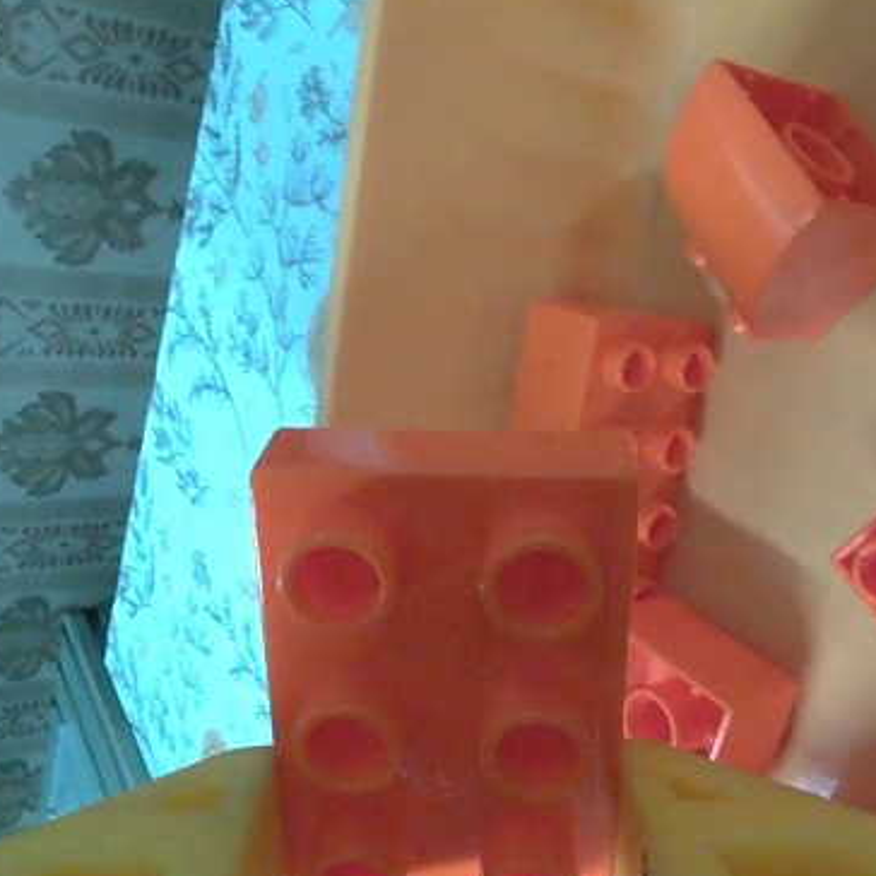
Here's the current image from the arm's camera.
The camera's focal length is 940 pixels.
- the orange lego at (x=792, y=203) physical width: 4 centimeters
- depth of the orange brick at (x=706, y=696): 16 centimeters
